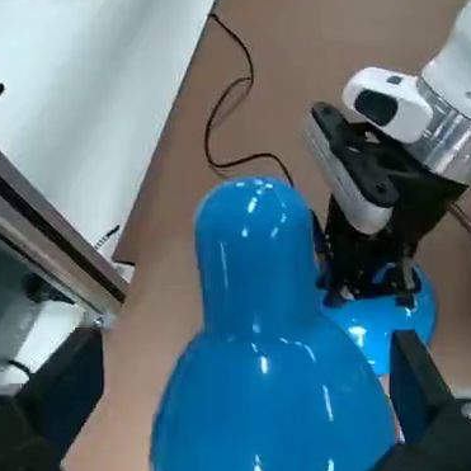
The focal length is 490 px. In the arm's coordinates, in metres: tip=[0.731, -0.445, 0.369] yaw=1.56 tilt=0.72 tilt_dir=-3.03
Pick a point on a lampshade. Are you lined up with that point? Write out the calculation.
Lampshade: at (273, 385)
Going straight down, the gripper lands at: (263, 360)
Offset right in the image: about 0.004 m
Offset up in the image: about -0.009 m
Image right, in the arm's axes = (cos(yaw), sin(yaw)) = (cos(1.56), sin(1.56)) = (0.011, 1.000)
Image up, in the arm's axes = (-sin(yaw), cos(yaw)) = (-1.000, 0.011)
Move = offset right * image right + offset up * image up = 0.004 * (0.011, 1.000) + (-0.009) * (-1.000, 0.011) = (0.009, 0.004) m
New position = tip + move = (0.731, -0.445) + (0.009, 0.004) = (0.740, -0.441) m
Distance to move = sqrt(0.009^2 + 0.004^2) = 0.010 m
Lined up (within 0.02 m)? 0.010 < 0.02, so yes
